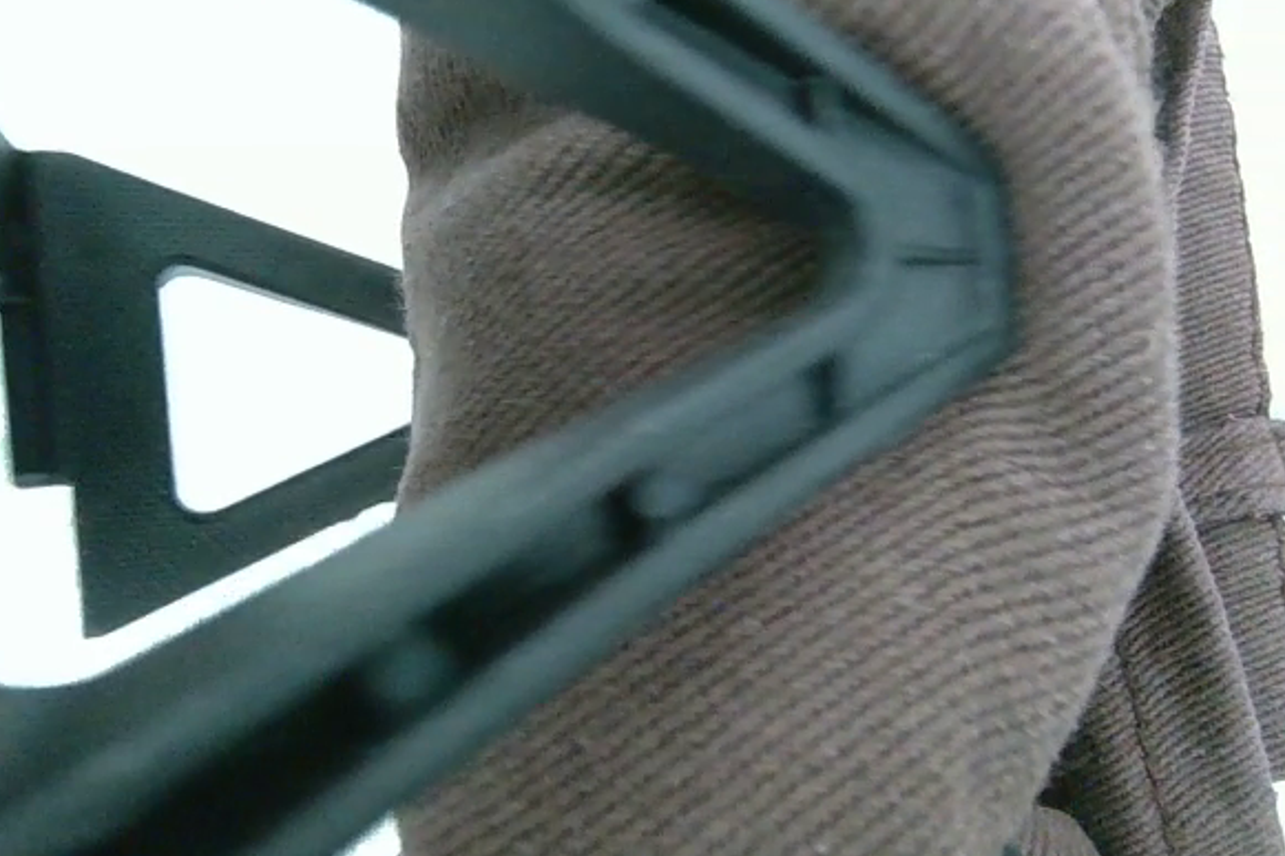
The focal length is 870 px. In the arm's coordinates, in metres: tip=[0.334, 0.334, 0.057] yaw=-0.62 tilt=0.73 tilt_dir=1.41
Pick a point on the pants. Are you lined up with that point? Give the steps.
Pants: pixel (697, 731)
Spot straight below the gripper: (703, 741)
Error right in the picture ≈ 0.015 m
Error up in the picture ≈ 0.007 m
Picture right, in the arm's axes = (cos(yaw), sin(yaw)) = (cos(-0.62), sin(-0.62)) = (0.814, -0.581)
Picture up, in the arm's axes = (-sin(yaw), cos(yaw)) = (0.581, 0.814)
Move = error right * picture right + error up * picture up = 0.015 * (0.814, -0.581) + 0.007 * (0.581, 0.814) = (0.016, -0.003) m
Goal = tip + move = (0.334, 0.334) + (0.016, -0.003) = (0.350, 0.331) m
Distance to move = sqrt(0.016^2 + (-0.003)^2) = 0.016 m
Lined up (within 0.02 m)? 0.016 < 0.02, so yes
